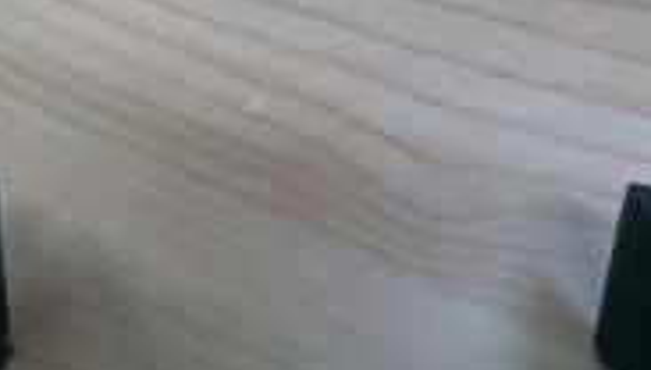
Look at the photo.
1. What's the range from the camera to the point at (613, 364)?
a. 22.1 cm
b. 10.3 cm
b.
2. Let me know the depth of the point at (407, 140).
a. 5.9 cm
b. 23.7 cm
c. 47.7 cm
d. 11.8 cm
d.
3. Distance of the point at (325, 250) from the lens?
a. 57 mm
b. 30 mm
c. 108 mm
c.
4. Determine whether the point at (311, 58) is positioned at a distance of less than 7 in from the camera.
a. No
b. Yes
b.
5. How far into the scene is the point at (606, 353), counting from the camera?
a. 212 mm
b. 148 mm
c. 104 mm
c.
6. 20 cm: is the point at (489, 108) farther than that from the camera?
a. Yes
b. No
b.
